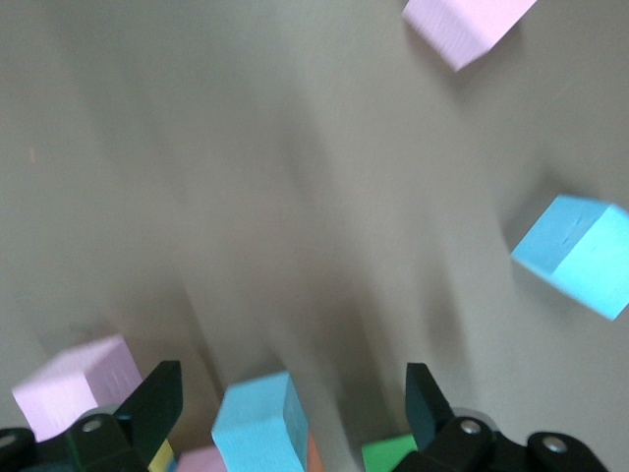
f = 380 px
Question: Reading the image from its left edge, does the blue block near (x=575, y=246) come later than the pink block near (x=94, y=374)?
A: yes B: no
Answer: A

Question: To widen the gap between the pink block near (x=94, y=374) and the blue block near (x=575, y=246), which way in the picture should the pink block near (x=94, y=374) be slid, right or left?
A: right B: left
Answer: B

